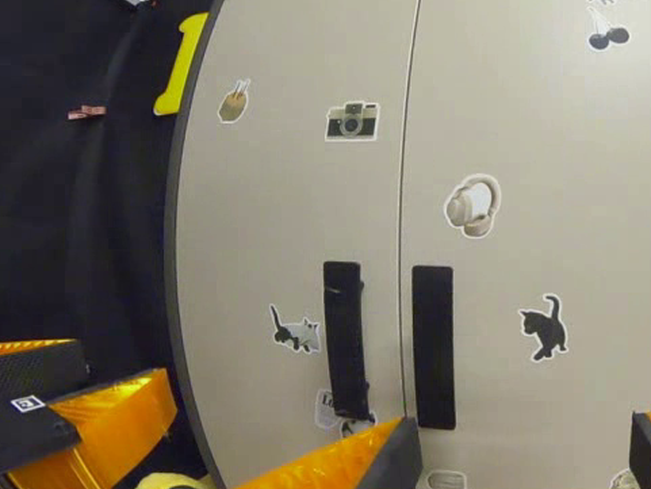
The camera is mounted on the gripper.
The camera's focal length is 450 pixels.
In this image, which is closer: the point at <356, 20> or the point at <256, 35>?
the point at <356, 20>

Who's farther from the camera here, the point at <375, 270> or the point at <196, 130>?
the point at <196, 130>

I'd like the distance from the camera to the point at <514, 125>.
about 30.6 centimeters

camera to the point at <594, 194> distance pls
about 27.7 centimeters

